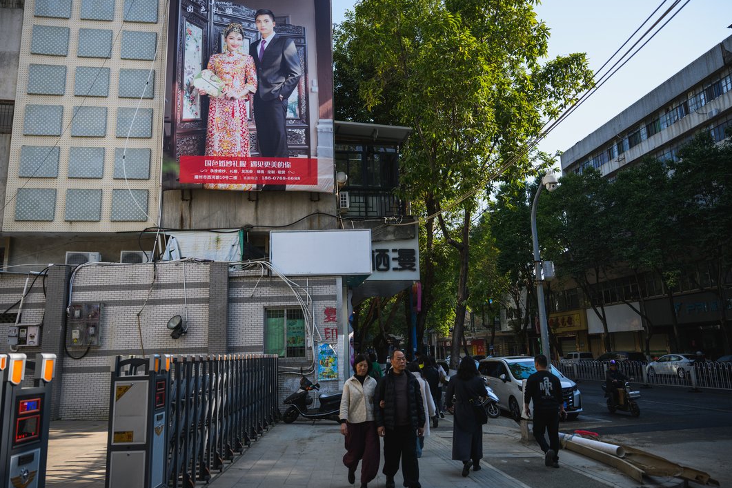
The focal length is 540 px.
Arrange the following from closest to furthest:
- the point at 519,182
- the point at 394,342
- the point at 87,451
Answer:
the point at 87,451, the point at 519,182, the point at 394,342

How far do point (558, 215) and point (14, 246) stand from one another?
29.8 metres

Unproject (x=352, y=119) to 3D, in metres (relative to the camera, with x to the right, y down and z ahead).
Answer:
(-0.66, -5.97, 26.09)

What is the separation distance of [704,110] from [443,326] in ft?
74.4

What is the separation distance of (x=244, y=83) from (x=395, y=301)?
60.3 feet

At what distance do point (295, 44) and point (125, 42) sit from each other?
591 centimetres

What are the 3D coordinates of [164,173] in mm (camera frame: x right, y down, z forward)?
(-6267, -2189, 16827)

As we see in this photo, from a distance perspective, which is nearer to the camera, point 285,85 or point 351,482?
point 351,482

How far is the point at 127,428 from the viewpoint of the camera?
5.25m

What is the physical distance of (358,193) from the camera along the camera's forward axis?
20855 mm

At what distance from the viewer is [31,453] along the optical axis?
4061mm

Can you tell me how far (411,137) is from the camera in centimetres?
2119

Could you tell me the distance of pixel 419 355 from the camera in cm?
1454

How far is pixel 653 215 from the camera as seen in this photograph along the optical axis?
28459mm

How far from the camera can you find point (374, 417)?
22.9 feet

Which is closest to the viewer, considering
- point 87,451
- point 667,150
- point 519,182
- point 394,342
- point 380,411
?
point 380,411

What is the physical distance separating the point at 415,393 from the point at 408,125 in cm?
1551

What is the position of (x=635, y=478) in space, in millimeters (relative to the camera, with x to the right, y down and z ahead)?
(3759, 3277, 7697)

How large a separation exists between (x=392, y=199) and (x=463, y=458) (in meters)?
13.9

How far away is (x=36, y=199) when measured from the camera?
1701 centimetres

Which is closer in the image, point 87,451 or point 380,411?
point 380,411

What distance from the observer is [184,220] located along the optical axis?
17565 mm

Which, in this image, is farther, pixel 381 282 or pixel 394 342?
pixel 394 342
